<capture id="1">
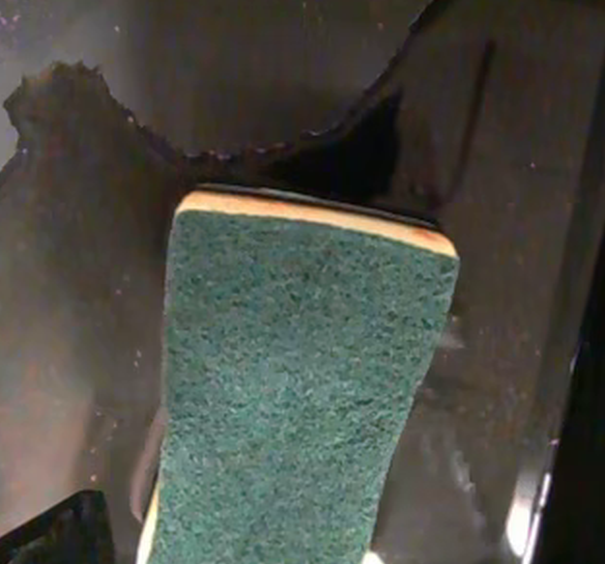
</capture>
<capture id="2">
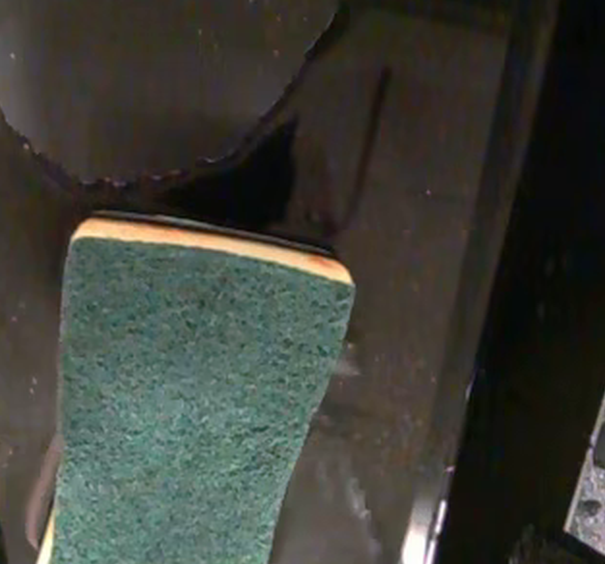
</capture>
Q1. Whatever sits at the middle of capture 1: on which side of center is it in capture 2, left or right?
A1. Left.

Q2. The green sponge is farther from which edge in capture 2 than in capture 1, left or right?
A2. Right.

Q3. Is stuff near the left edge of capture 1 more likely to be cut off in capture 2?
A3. Yes.

